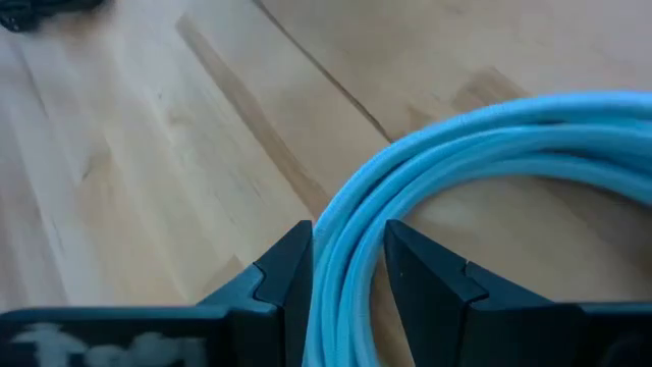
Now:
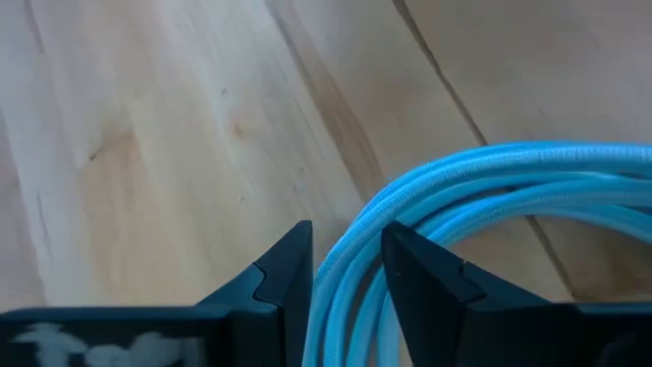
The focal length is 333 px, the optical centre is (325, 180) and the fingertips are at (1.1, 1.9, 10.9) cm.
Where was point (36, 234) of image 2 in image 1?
[54, 247]
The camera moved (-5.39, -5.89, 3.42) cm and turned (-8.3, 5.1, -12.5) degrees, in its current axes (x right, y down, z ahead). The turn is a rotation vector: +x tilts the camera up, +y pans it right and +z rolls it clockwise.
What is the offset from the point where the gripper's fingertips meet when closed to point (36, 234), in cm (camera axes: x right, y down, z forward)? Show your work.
Match in image 1: (54, 247)
Lens distortion: small
Without the rotation = (54, 247) rotated by (8.3, -5.1, 12.5) degrees = (-1, 134)
Disparity in y = 134 - 234 = -100 px
Pixels from centre = 134 - 180 = -46 px
Depth = (focal length * move down - pixels from centre * move ahead) / disparity = (333 * (-5.89) - (-46) * 3.42) / (-100) = (-1961.37 - (-157.32)) / (-100) = -1804.05 / (-100) = 18.0 cm
Right of the camera: about -15.8 cm
Down from the camera: about 3.0 cm
From the fingertips = (right, down, depth) - fingertips = (-15.8, 3.0, 18.0) - (1.1, 1.9, 10.9) = (-16.9, 1.1, 7.1) cm
Would the fingertips close on that exact spot? no
